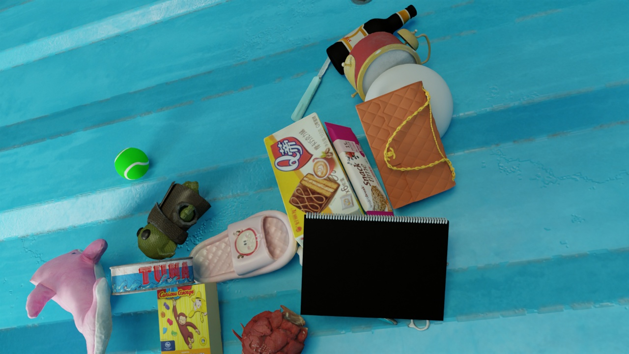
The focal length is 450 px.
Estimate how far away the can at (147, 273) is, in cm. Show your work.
Edge pixels: (111, 281), (193, 270)
True size ≈ 13.6 cm
Size in the image = √((193 - 111)² + (281 - 270)²) = 83 px
Depth = focal length × true size / size in the image = 450 × 13.6 / 83 = 73.7 cm
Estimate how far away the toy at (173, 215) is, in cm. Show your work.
Edge pixels: (198, 183), (145, 254)
True size ≈ 16.0 cm
Size in the image = √((198 - 145)² + (254 - 183)²) = 89 px
Depth = focal length × true size / size in the image = 450 × 16.0 / 89 = 80.9 cm
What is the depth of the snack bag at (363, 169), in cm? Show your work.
Edge pixels: (335, 124), (381, 215)
True size ≈ 17.1 cm
Size in the image = √((381 - 335)² + (215 - 124)²) = 102 px
Depth = focal length × true size / size in the image = 450 × 17.1 / 102 = 75.4 cm
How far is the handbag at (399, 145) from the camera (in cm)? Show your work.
Edge pixels: (389, 92), (427, 197)
True size ≈ 17.5 cm
Size in the image = √((427 - 389)² + (197 - 92)²) = 112 px
Depth = focal length × true size / size in the image = 450 × 17.5 / 112 = 70.3 cm
